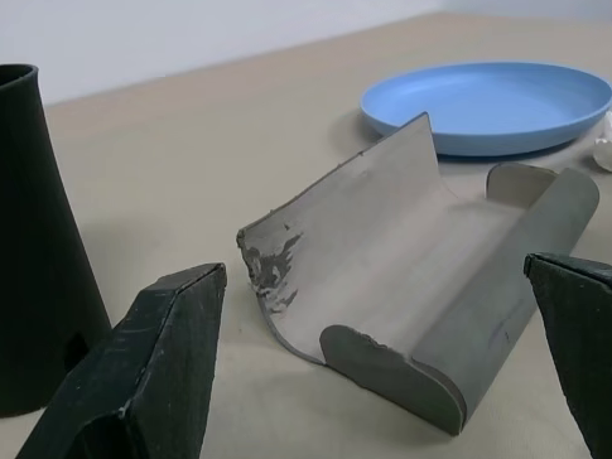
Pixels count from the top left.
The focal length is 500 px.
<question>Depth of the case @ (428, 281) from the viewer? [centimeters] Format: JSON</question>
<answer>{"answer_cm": 23.4}</answer>
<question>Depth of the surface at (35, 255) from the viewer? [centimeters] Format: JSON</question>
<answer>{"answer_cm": 17.7}</answer>
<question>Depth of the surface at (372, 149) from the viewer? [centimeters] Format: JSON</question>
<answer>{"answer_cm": 26.1}</answer>
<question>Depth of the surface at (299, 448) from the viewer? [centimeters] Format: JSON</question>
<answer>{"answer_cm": 17.0}</answer>
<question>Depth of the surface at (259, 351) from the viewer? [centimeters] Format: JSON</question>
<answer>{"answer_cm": 21.1}</answer>
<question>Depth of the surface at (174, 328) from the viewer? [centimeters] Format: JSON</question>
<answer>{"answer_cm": 7.3}</answer>
